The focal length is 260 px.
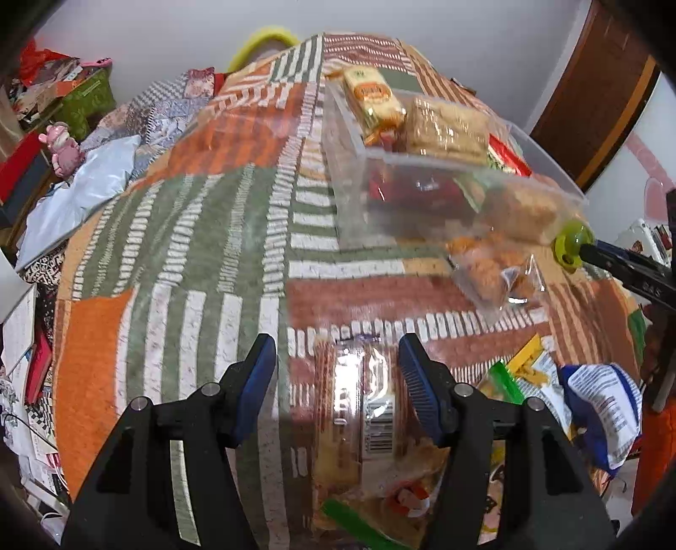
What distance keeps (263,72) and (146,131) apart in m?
0.49

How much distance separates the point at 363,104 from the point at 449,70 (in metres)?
1.74

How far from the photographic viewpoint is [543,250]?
21.2 cm

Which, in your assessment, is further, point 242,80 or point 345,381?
point 242,80

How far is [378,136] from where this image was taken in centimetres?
17.4

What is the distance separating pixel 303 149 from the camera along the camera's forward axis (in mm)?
250

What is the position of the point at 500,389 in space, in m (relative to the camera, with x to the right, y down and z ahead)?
(0.087, 0.062, 0.109)

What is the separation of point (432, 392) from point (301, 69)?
519 millimetres

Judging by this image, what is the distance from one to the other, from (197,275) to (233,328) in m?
0.04

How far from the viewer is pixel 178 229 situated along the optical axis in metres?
0.16

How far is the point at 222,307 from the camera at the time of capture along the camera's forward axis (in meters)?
0.15

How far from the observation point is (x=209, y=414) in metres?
0.06

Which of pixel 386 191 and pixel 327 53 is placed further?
pixel 327 53

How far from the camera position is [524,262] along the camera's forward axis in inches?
5.94

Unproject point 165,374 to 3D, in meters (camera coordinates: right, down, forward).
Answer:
(-0.099, 0.058, 0.116)

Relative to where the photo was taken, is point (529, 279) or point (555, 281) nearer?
point (529, 279)

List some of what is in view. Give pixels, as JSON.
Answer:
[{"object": "wooden door", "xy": [600, 93]}, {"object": "clear-wrapped biscuit pack", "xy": [358, 406]}, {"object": "pink toy", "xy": [63, 147]}]

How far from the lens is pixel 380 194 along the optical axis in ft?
0.47
